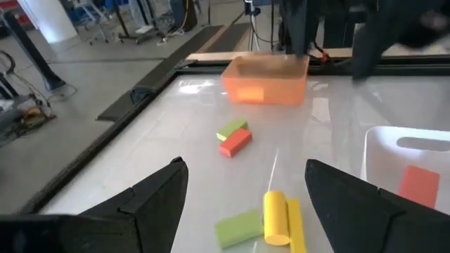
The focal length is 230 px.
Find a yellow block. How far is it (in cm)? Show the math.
Position in the image: (275, 210)
Edge pixels: (264, 219), (287, 217)
Span in the image = sqrt((287 - 264)^2 + (219 - 217)^2) = 23 px
Actual span ≈ 2.8 cm
Depth = focal length * actual span / span in the image = 230 * 2.8 / 23 = 28.0 cm
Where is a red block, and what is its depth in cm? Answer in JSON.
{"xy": [238, 140], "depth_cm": 41.7}
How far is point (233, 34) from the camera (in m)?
3.357
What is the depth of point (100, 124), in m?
2.135
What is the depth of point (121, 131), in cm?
53.0
